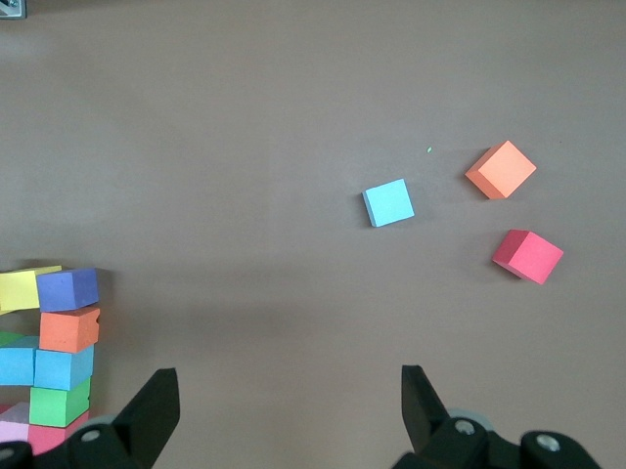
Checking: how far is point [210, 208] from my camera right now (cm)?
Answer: Around 63.5 cm
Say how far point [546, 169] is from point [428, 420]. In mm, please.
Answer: Around 624 mm
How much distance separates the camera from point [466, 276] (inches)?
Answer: Around 24.6 in
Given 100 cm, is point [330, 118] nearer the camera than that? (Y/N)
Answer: Y
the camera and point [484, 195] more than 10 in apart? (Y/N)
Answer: Y
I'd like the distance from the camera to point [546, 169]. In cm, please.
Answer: Around 61.1 cm
